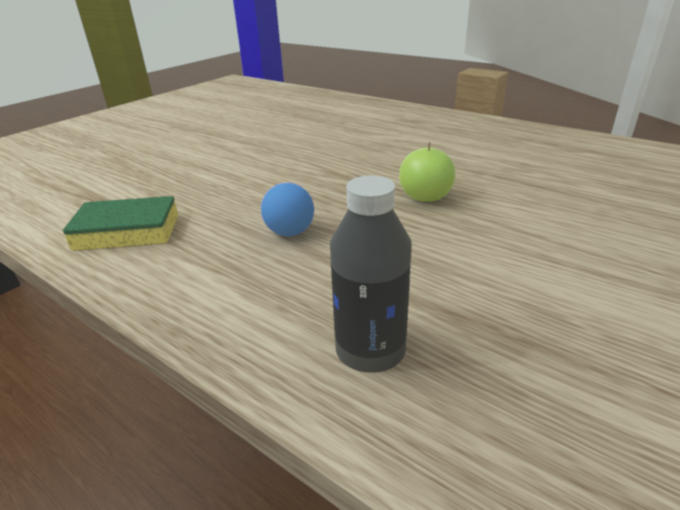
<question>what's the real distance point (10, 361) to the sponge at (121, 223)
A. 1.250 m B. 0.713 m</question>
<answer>A</answer>
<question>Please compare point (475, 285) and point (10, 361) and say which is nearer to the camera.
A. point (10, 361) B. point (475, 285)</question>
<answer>B</answer>
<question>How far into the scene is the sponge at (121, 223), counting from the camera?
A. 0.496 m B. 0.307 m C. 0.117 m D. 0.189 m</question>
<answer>A</answer>
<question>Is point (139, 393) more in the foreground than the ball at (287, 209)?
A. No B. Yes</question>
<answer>A</answer>
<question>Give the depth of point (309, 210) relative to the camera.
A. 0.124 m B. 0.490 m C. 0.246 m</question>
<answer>B</answer>
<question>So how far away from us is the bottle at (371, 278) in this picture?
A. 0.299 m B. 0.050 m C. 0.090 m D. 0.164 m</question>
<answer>A</answer>
